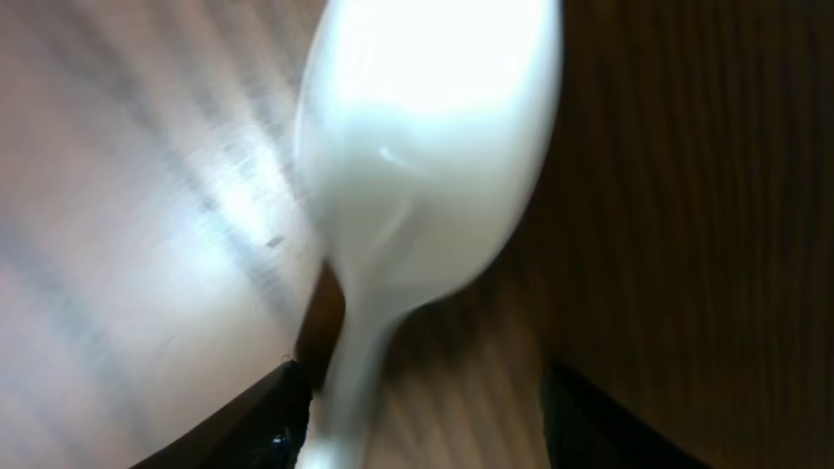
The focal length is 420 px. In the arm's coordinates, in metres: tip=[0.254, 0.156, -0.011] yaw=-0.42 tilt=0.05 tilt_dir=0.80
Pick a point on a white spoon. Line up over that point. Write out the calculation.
White spoon: pixel (433, 76)
Spot straight below the gripper: (415, 380)
Gap right in the picture: about 0.003 m
Gap up in the picture: about 0.065 m
Picture right, in the arm's axes = (cos(yaw), sin(yaw)) = (cos(-0.42), sin(-0.42)) = (0.913, -0.408)
Picture up, in the arm's axes = (-sin(yaw), cos(yaw)) = (0.408, 0.913)
Move = gap right * picture right + gap up * picture up = 0.003 * (0.913, -0.408) + 0.065 * (0.408, 0.913) = (0.029, 0.058) m
Target = tip + move = (0.254, 0.156) + (0.029, 0.058) = (0.283, 0.214) m
Length of the move = sqrt(0.029^2 + 0.058^2) = 0.065 m
Lined up already (within 0.02 m)? 0.065 >= 0.02, so no
